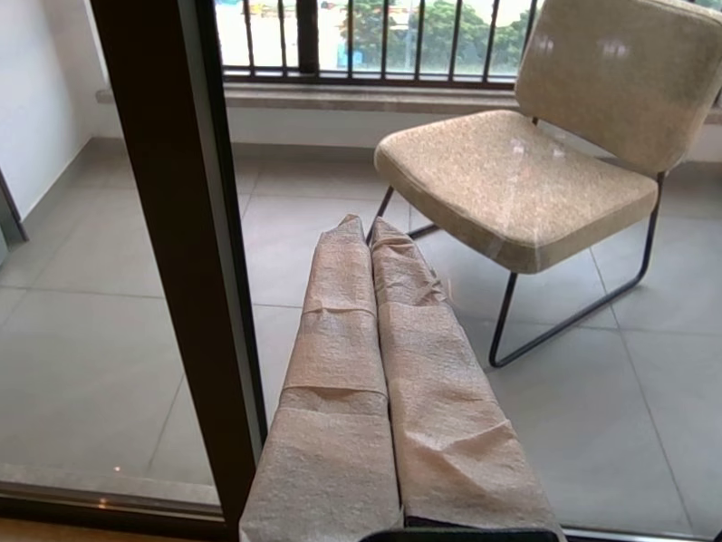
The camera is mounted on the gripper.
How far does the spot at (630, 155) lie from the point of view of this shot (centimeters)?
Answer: 159.0 centimeters or so.
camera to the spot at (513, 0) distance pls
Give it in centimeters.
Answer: I'd say 190.1 centimeters.
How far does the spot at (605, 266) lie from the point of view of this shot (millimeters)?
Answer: Estimated at 1838 millimeters.
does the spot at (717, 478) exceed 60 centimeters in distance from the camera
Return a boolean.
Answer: True
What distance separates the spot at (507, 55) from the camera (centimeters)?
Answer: Roughly 200.7 centimeters.
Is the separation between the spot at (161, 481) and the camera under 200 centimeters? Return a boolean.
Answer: True
